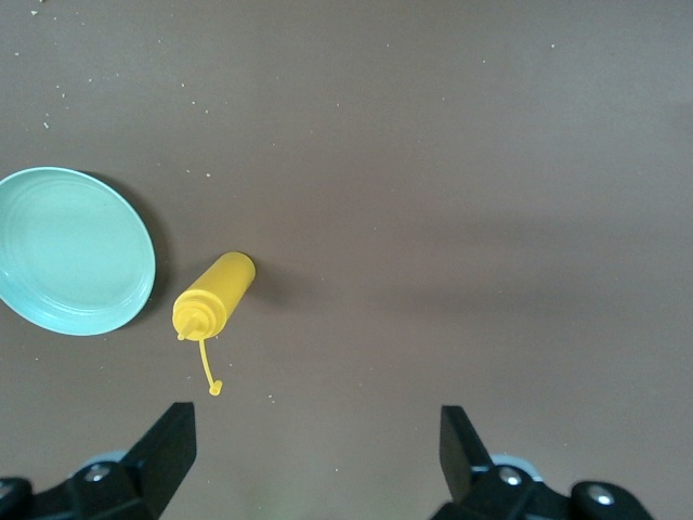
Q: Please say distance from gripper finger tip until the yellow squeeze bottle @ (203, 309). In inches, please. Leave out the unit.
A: 9.1
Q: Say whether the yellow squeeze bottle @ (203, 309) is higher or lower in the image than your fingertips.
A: higher
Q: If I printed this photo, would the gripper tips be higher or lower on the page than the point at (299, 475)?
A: higher
